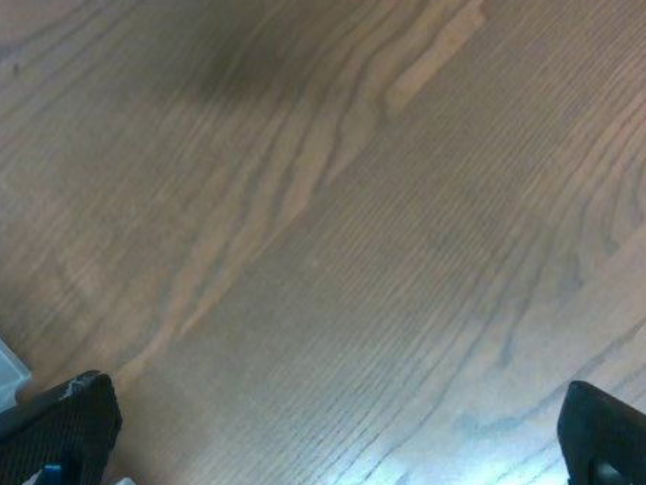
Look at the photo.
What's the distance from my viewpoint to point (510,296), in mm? It's roughly 321 mm from the lens.
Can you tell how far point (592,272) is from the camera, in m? The camera is 0.318 m from point (592,272).
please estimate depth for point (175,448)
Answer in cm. Point (175,448) sits about 33.2 cm away.
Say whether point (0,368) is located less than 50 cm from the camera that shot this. yes
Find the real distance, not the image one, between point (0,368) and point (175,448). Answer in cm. Roughly 14.0 cm in a straight line.
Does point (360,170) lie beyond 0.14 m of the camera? yes
